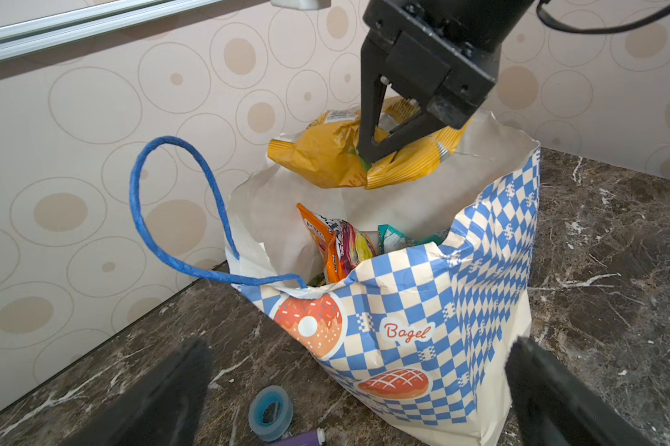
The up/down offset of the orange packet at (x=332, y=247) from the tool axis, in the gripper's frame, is 149 millimeters down.
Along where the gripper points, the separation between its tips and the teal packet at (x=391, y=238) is 316 millimeters.
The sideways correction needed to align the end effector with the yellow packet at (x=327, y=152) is 25 millimeters left.
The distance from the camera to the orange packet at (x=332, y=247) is 371 millimeters.
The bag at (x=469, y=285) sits 154 millimeters from the gripper's fingertips.
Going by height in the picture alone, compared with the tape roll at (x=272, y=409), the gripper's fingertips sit higher.
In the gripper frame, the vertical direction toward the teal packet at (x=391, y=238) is down.
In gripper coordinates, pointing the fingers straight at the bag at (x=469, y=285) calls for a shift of 81 millimeters right and 79 millimeters down.
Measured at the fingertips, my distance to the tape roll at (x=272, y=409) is 376 millimeters.
